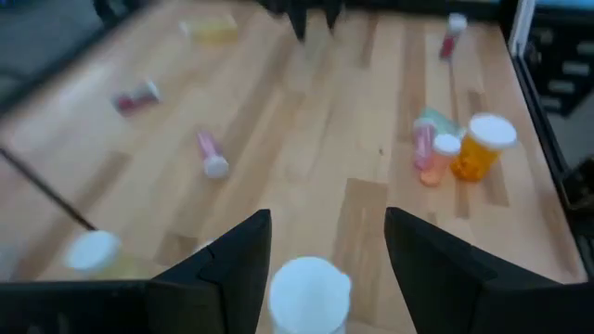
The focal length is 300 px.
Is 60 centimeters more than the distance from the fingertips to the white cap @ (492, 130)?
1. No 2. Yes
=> 2. Yes
